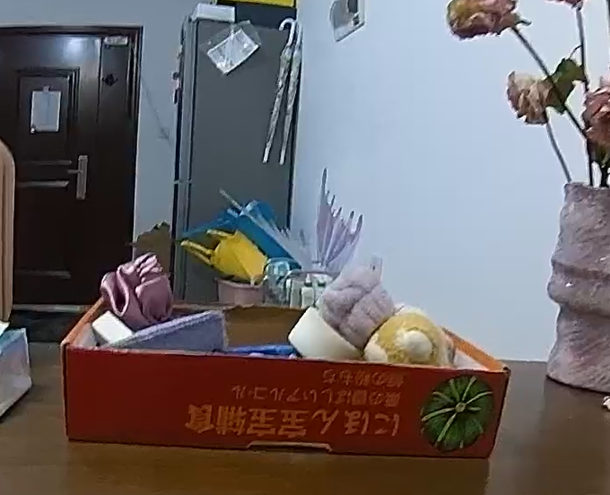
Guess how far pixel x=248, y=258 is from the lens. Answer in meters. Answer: roughly 2.78 meters
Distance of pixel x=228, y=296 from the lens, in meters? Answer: roughly 2.97 meters
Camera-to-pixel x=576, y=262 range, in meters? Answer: roughly 0.75 meters
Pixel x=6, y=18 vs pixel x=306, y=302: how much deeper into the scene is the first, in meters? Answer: roughly 2.23 meters
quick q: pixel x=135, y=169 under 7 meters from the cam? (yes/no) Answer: yes
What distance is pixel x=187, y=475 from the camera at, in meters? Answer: roughly 0.40 meters
